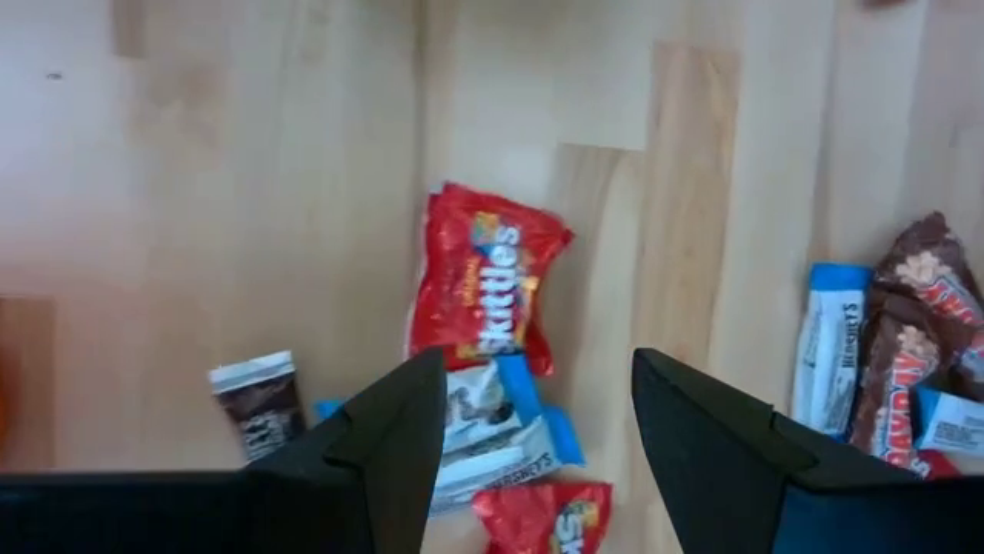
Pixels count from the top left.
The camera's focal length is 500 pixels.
[request] Check the distance from my fingertips to the brown wrapper at [927, 353].
[reply] 0.231 m.
